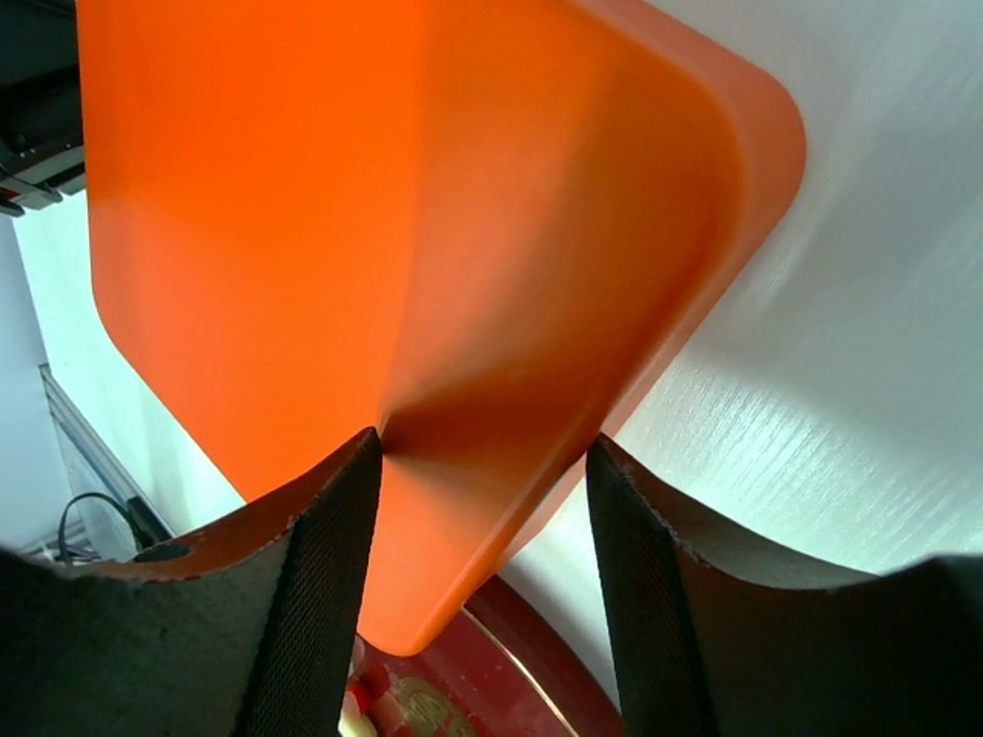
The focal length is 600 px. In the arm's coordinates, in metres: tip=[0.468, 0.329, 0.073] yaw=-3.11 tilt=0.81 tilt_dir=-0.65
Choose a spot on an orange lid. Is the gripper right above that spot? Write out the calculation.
Orange lid: pixel (449, 223)
Where the gripper would land: (482, 440)
Offset right in the image ~ 0.000 m
Offset up in the image ~ 0.054 m
Image right, in the arm's axes = (cos(yaw), sin(yaw)) = (cos(-3.11), sin(-3.11)) = (-1.000, -0.032)
Image up, in the arm's axes = (-sin(yaw), cos(yaw)) = (0.032, -1.000)
Move = offset right * image right + offset up * image up = 0.000 * (-1.000, -0.032) + 0.054 * (0.032, -1.000) = (0.002, -0.054) m
Goal = tip + move = (0.468, 0.329) + (0.002, -0.054) = (0.470, 0.275) m
Distance to move = sqrt(0.002**2 + (-0.054)**2) = 0.054 m
Lined up (within 0.02 m)? 0.054 >= 0.02, so no
